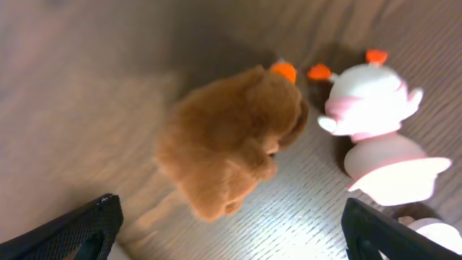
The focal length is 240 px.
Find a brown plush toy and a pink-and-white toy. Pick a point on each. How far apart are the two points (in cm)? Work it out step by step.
Brown plush toy: pixel (231, 141), depth ≈ 14.7 cm
Pink-and-white toy: pixel (379, 137), depth ≈ 16.7 cm
Difference in the image plane ≈ 10.7 cm
Depth difference = 16.7 − 14.7 = 2.0 cm
Total distance = √(difference in the image plane² + depth difference²) = √(10.7² + 2.0²) = 10.9 cm
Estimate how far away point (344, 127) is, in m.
0.173
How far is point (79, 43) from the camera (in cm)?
24.6
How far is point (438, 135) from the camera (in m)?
0.193
